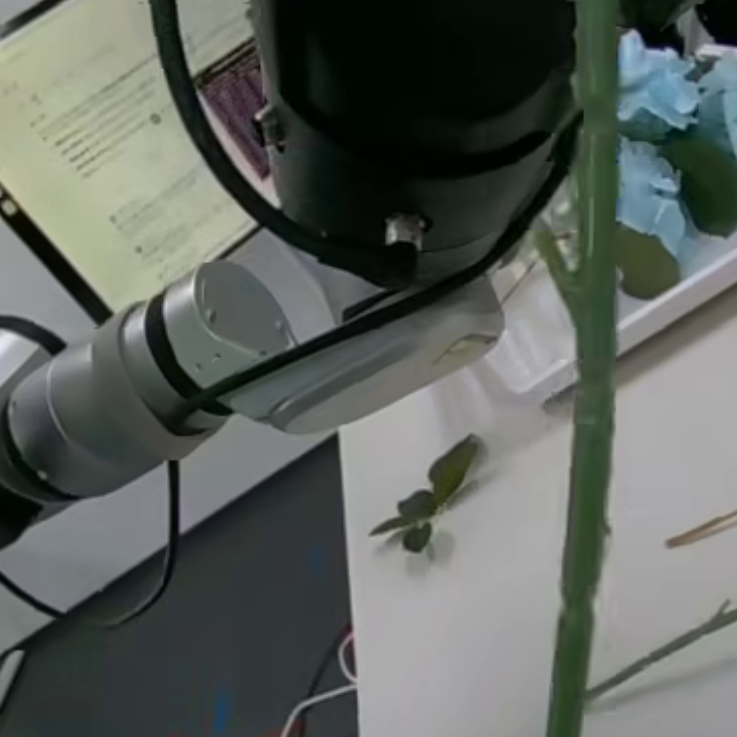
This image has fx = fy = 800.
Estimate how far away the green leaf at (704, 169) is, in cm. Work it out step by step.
True span ≈ 9.6 cm
Opposite edges: (687, 132), (733, 229)
Apparent span = √((733 − 687)² + (229 − 132)²) = 107 px
Distance = focal length × true span / apparent span = 800 × 9.6 / 107 = 71.8 cm
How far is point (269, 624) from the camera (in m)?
2.18
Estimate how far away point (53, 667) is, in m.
2.75
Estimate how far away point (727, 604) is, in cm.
44.9
